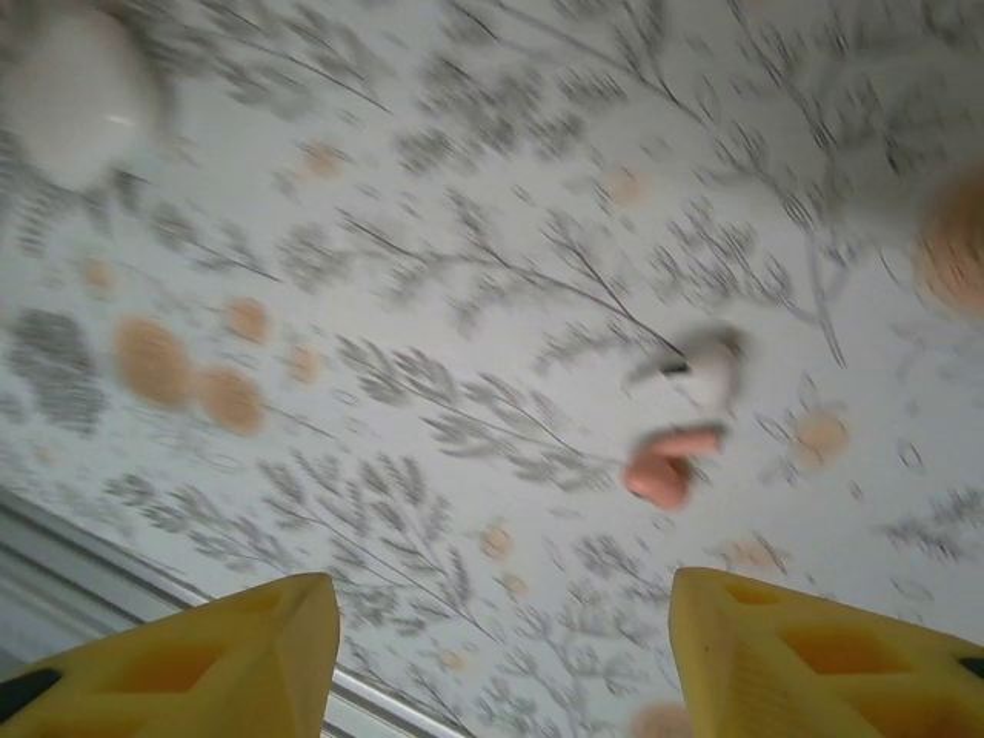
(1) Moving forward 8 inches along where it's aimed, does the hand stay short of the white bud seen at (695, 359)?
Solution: No
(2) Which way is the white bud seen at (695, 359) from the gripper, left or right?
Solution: Right
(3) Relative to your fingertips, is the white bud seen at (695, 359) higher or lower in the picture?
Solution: Higher
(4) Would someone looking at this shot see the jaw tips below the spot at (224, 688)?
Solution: No
